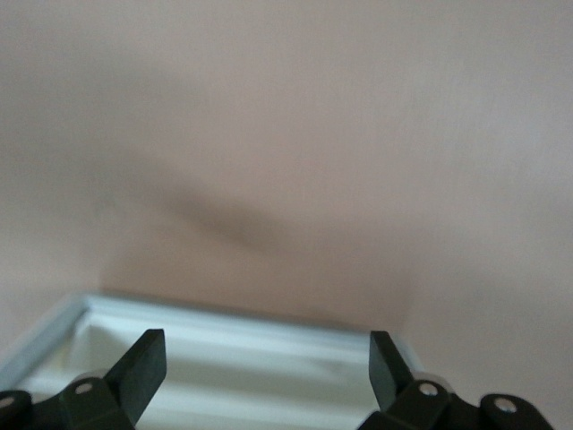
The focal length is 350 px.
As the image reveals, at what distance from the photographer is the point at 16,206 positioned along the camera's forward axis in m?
0.269

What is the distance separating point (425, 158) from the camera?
25.7 cm

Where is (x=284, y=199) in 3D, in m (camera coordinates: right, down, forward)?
(-0.004, -0.015, 0.267)

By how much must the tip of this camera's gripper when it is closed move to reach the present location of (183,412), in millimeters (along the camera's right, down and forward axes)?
(-56, 60, 52)

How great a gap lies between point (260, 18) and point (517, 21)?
0.169 m

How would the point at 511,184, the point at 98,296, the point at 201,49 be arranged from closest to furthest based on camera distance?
the point at 201,49
the point at 511,184
the point at 98,296

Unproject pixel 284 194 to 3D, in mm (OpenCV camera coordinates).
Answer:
(-4, -18, 266)

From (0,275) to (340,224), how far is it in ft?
0.940

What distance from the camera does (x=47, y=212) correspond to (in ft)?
0.889

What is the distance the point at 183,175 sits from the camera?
261 mm

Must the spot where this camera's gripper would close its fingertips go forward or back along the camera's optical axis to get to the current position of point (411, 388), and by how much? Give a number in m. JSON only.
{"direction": "back", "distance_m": 0.057}

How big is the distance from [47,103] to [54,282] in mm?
146

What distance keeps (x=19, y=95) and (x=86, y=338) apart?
0.606 feet

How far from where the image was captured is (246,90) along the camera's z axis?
241 millimetres

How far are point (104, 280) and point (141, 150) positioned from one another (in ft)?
0.386

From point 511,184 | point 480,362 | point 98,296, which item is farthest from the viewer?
point 480,362

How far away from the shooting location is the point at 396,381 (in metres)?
0.116

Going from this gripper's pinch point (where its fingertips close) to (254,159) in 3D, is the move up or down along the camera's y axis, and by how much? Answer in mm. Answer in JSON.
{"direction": "up", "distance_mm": 106}

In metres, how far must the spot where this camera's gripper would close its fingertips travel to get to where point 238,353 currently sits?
0.136

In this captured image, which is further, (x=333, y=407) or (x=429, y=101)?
(x=333, y=407)

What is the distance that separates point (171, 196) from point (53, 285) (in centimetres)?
13.4

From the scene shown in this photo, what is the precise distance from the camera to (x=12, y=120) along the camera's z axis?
0.814ft

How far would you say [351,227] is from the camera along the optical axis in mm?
275

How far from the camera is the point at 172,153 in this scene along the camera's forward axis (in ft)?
0.839

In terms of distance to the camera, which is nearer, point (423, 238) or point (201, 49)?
point (201, 49)

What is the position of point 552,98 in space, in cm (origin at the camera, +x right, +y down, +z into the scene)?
(18.5, -8.5, 24.2)

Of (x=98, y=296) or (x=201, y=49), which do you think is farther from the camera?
(x=98, y=296)
